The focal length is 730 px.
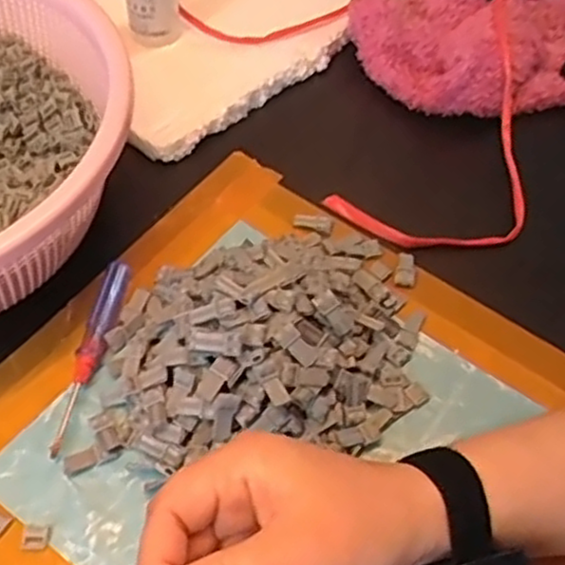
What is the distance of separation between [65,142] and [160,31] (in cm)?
12.2

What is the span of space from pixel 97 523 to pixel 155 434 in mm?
52

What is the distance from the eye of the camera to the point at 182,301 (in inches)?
16.95

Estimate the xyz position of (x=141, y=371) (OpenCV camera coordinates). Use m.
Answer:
(-0.079, 0.050, 0.414)

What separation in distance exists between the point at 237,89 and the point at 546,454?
33.1cm

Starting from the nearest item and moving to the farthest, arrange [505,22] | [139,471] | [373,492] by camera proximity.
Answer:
[373,492] → [139,471] → [505,22]

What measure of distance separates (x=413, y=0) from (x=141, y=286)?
11.71 inches

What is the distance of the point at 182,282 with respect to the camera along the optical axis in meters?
0.445

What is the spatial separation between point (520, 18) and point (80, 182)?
0.349 meters

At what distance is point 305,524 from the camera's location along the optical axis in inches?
10.54

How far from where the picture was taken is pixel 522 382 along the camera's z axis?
430 mm

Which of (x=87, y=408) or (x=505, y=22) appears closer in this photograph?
(x=87, y=408)

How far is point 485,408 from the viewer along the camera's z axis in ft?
1.375

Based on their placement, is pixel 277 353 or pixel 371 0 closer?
pixel 277 353

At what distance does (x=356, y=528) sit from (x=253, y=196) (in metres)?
0.274

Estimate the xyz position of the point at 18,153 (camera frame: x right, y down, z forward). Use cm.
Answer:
(-17.1, -8.4, 47.8)

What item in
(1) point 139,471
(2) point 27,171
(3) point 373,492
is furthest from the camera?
(2) point 27,171

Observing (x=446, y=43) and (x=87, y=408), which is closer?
(x=87, y=408)

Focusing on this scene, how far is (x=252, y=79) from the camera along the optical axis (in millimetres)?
535

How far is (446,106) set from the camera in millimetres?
524

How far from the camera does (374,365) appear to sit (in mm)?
422

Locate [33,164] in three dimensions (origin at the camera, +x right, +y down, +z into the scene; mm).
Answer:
(-158, -75, 467)

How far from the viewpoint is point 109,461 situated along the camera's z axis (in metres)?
0.392
